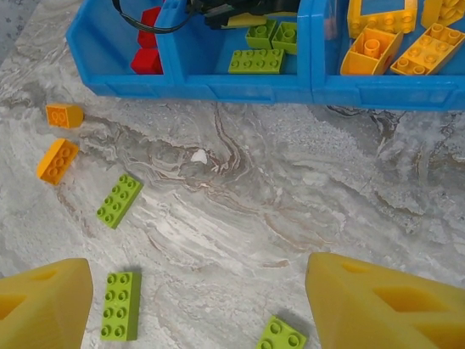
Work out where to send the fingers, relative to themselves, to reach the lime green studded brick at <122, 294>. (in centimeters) 7.4 centimetres to the left, 21.0 centimetres down, 17.2 centimetres forward.
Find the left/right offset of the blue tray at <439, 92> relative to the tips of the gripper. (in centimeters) 20.2 centimetres to the right.
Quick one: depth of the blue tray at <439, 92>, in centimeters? 27.0 centimetres.
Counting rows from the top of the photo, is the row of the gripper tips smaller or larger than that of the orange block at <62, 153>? Larger.
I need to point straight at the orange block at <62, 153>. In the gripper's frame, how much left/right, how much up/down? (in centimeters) 18.6 centimetres to the left, 13.7 centimetres down.
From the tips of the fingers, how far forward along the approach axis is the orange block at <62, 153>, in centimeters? 34.9 centimetres.
